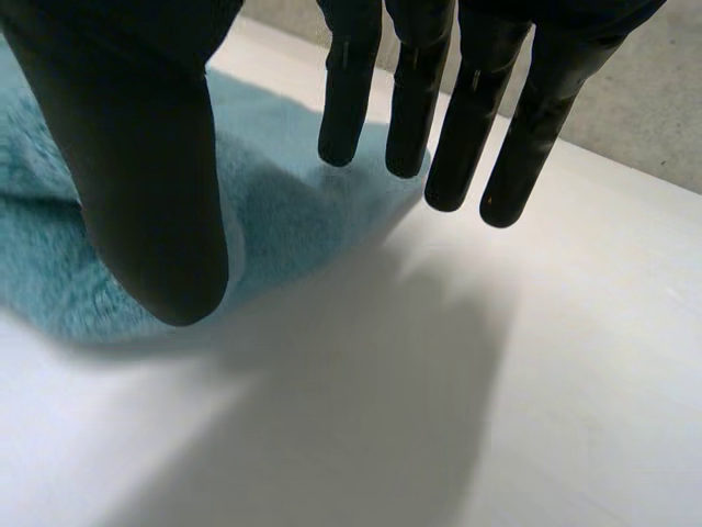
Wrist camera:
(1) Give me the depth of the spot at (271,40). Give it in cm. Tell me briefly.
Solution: The spot at (271,40) lies at roughly 61.7cm from the camera.
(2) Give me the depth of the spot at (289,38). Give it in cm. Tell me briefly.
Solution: The spot at (289,38) lies at roughly 66.5cm from the camera.
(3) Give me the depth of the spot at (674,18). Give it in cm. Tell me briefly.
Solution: The spot at (674,18) lies at roughly 47.7cm from the camera.
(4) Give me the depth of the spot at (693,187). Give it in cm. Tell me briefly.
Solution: The spot at (693,187) lies at roughly 52.6cm from the camera.
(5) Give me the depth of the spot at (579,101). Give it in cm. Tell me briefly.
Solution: The spot at (579,101) lies at roughly 54.9cm from the camera.
